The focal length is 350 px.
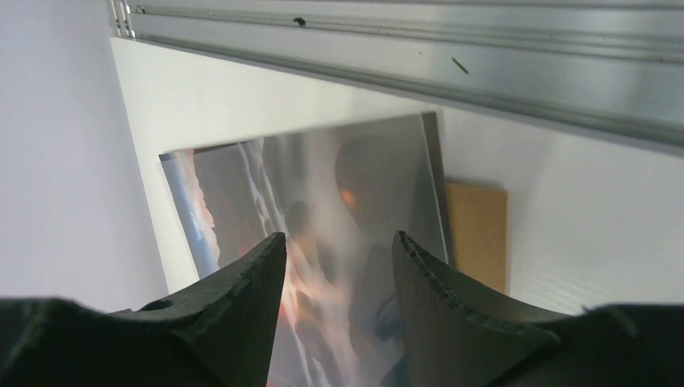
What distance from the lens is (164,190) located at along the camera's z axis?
47.5cm

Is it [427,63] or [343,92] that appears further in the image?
[343,92]

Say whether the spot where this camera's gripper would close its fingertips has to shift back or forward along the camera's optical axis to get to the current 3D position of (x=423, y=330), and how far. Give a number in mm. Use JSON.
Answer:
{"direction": "back", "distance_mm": 57}

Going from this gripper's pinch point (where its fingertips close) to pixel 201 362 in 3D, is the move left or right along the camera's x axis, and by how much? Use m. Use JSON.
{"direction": "left", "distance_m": 0.023}

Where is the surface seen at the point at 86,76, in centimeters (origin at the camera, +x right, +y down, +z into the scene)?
(-32.9, -15.4, 44.3)

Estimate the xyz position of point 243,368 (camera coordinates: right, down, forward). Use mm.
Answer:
(-24, 42, 85)

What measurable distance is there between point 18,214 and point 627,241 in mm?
617

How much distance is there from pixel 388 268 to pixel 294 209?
93 millimetres

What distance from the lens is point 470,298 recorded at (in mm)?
78

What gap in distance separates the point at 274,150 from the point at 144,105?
0.825ft

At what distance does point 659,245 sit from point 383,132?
13.3 cm

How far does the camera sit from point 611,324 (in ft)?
0.11

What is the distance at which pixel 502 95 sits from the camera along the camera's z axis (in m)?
0.17

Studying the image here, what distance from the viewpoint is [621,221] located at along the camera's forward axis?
0.456 feet

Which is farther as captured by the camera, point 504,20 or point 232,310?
point 504,20

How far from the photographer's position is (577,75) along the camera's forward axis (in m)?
0.15

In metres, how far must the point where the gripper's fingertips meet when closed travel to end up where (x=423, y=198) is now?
0.07

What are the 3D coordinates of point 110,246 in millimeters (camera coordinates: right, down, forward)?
(-366, 78, 544)

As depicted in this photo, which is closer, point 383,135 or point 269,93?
point 383,135

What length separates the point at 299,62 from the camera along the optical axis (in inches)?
10.06

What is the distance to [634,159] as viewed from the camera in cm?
13.0

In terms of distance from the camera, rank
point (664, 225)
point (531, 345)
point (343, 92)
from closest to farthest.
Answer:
point (531, 345), point (664, 225), point (343, 92)

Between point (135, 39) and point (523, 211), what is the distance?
445 millimetres

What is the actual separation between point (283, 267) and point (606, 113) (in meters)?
0.15

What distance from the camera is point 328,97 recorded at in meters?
0.22

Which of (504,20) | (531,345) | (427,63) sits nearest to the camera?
(531,345)

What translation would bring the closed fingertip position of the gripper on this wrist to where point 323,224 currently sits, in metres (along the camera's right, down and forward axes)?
(-0.013, 0.003, 0.115)
